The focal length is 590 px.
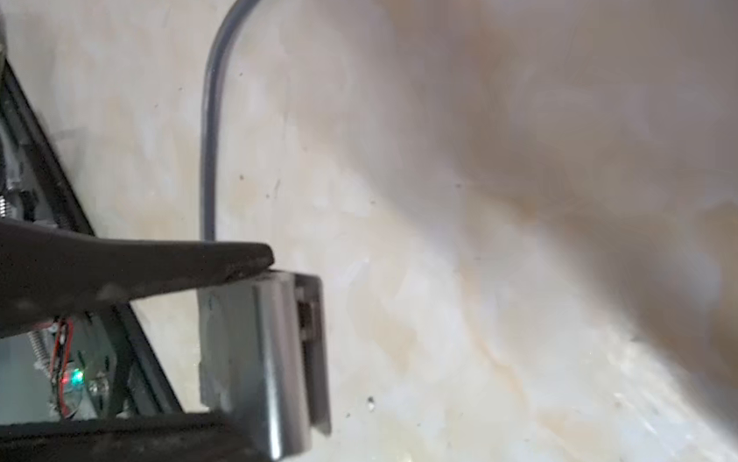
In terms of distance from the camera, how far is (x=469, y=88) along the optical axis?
13.9 cm

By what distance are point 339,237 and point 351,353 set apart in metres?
0.034

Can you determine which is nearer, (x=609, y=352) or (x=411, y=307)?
(x=609, y=352)

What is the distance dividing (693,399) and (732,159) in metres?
0.042

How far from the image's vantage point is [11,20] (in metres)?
0.441

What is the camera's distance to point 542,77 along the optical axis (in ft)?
0.412

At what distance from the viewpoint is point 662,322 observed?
0.114 metres

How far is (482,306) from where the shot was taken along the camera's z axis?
145 mm

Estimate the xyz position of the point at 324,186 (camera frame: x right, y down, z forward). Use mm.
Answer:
(-15, -13, 184)

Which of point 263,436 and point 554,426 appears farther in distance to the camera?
point 554,426

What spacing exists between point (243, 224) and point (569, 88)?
0.138m

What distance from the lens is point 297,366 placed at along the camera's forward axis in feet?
0.336

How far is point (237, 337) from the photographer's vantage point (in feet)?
0.353

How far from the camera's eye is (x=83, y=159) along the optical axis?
0.355 m

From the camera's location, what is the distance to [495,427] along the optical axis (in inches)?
5.79

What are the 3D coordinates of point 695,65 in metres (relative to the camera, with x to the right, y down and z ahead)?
(0.056, -0.027, 0.104)

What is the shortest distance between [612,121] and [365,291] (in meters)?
0.085

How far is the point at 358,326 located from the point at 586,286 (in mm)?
76

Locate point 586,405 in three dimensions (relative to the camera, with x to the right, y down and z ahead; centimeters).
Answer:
(4.6, 3.5, 12.8)

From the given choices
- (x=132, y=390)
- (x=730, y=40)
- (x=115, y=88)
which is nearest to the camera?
(x=730, y=40)

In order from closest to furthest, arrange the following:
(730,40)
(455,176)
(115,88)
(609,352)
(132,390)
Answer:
1. (730,40)
2. (609,352)
3. (455,176)
4. (115,88)
5. (132,390)

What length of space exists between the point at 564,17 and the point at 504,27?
1.4 centimetres

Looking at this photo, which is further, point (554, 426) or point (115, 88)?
point (115, 88)
